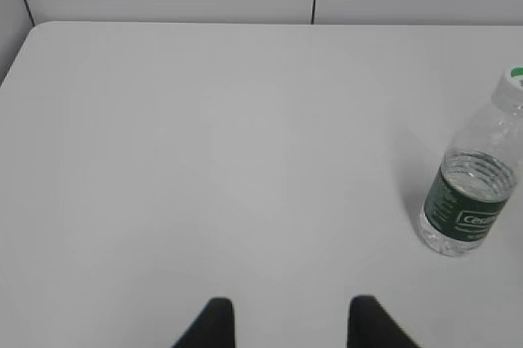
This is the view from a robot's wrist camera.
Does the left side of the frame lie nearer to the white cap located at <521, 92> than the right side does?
no
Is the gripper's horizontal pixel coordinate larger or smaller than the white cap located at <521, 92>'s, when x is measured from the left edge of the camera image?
smaller
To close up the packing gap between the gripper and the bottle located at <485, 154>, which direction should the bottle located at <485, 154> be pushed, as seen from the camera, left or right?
left
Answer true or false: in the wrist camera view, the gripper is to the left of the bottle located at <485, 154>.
true
